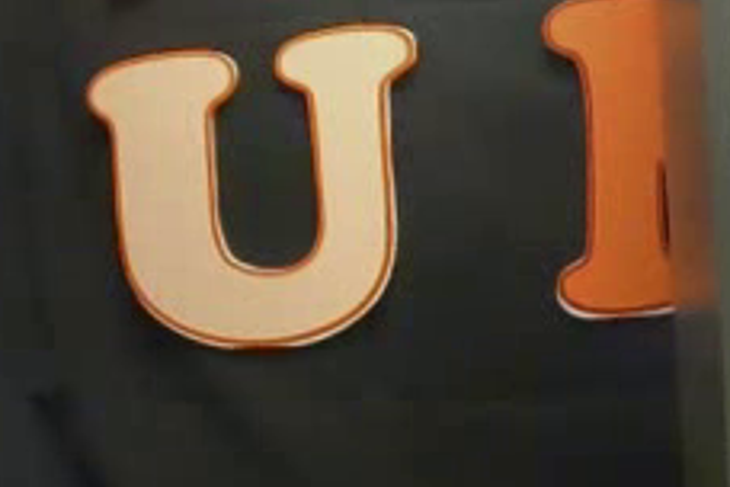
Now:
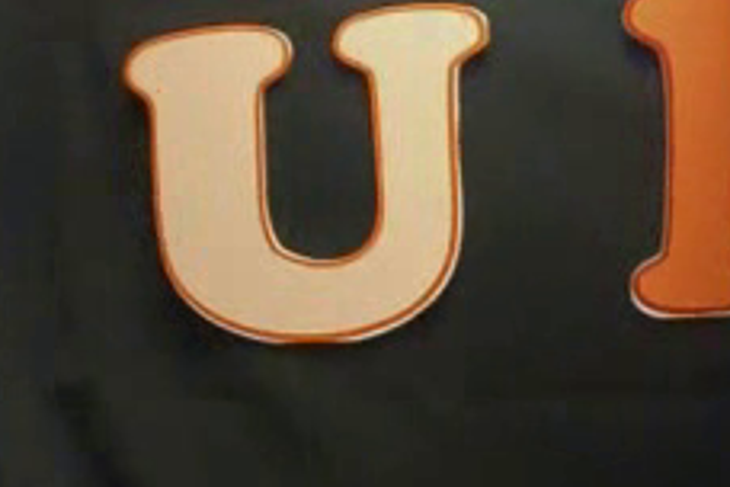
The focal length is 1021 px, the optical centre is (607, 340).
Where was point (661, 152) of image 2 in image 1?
[583, 159]
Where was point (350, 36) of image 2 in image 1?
[290, 58]
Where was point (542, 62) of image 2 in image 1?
[469, 77]
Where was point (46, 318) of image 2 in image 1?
[22, 329]
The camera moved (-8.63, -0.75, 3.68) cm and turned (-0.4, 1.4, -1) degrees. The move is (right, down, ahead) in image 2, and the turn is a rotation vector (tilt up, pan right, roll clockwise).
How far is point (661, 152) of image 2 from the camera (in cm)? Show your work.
In image 1: (583, 159)
Lens distortion: too large to triangulate
Estimated depth ≈ 87.2 cm
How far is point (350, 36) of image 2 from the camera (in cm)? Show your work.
In image 1: (290, 58)
Lens distortion: too large to triangulate
Estimated depth ≈ 86.6 cm
